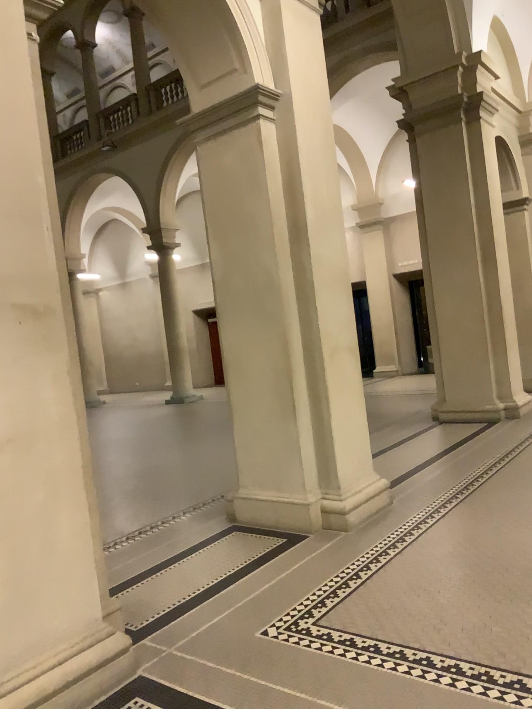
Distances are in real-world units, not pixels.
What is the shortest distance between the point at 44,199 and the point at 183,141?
2350 millimetres

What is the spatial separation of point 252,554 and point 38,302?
7.48ft

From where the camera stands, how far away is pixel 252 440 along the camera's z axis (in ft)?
15.0

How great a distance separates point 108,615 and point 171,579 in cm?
65

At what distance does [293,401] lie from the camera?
439 cm

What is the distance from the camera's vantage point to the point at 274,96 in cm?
437

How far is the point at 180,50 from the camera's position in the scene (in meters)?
4.44

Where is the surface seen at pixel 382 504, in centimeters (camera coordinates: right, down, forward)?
(91, 122, 459)

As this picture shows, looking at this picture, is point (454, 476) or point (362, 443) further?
point (454, 476)

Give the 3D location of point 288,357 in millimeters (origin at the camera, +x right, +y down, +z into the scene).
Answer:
(173, 78, 4363)

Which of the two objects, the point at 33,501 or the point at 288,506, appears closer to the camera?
the point at 33,501

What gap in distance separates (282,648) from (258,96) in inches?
142

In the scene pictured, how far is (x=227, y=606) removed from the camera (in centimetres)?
319

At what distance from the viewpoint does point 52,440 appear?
8.34 feet

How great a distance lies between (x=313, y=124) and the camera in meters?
4.51

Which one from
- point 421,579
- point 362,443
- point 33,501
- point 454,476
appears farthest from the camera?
point 454,476

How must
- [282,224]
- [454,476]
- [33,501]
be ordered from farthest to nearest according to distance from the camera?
[454,476] → [282,224] → [33,501]

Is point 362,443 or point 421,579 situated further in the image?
point 362,443

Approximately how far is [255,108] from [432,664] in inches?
146

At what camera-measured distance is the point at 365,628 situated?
2.78 m

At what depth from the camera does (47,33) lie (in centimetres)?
291

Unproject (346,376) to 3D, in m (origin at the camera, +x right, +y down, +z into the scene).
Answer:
(0.64, 0.23, 4.61)

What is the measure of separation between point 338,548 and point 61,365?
2.23m
